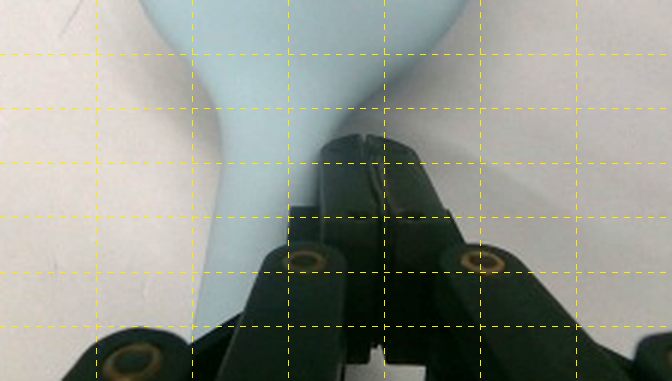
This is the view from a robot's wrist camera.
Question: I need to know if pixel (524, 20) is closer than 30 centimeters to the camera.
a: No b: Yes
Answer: b

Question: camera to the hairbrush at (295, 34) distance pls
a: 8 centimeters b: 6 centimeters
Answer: a

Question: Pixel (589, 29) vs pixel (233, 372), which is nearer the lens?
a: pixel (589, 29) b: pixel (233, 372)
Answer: b

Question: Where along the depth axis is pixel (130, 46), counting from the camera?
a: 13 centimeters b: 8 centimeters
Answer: a

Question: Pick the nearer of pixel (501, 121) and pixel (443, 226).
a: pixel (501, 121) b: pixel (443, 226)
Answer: b

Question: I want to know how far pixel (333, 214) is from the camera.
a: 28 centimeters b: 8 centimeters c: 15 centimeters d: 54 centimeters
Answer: b

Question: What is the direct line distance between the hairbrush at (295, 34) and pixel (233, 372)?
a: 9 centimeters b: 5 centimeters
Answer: b

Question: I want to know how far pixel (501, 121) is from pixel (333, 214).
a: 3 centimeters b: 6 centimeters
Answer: b

